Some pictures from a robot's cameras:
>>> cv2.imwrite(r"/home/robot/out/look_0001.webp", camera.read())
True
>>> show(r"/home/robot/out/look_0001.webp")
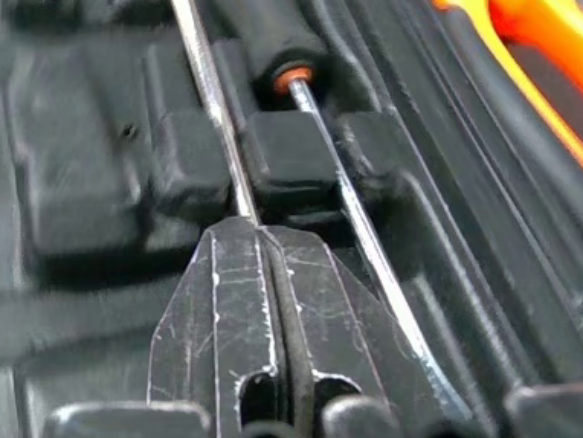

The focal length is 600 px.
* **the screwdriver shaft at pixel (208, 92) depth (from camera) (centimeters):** 12.2
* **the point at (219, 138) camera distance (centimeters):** 11.4
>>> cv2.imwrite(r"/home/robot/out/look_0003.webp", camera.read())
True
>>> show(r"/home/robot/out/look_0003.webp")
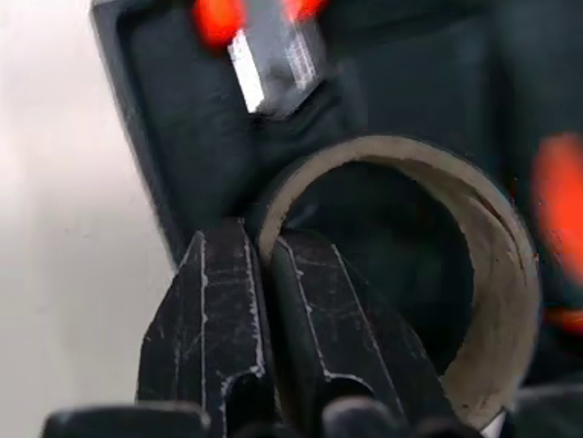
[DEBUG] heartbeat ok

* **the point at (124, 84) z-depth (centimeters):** 11.6
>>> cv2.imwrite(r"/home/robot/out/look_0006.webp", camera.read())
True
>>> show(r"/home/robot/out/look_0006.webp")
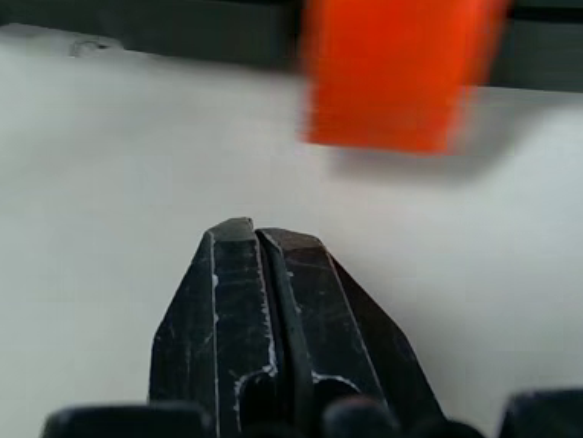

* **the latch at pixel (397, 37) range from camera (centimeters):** 9.3
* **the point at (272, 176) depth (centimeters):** 12.2
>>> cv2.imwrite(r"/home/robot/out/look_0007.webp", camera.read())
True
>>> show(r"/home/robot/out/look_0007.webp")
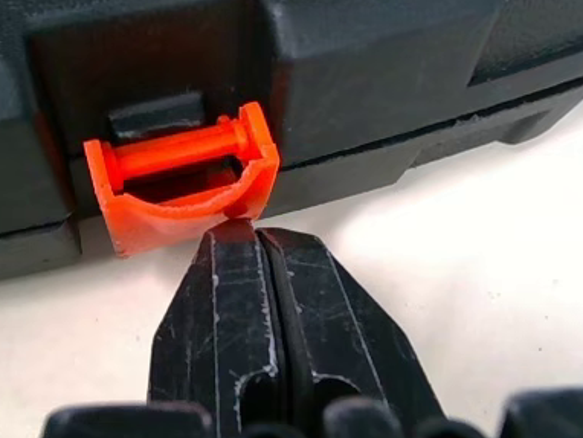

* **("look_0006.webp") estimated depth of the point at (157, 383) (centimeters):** 6.3
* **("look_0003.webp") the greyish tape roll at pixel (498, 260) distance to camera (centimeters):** 12.8
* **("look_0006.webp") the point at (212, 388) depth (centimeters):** 6.1
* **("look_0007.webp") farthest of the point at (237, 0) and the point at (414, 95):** point at (414, 95)
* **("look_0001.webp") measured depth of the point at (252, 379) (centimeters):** 6.2
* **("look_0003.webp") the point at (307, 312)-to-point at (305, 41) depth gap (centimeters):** 4.9
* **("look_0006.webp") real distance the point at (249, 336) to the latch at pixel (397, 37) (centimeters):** 5.2
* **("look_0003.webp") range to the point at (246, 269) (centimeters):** 9.1
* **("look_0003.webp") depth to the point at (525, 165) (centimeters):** 12.9
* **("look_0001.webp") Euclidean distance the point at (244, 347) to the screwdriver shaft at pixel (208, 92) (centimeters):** 7.1
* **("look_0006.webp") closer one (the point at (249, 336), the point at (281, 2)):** point at (249, 336)
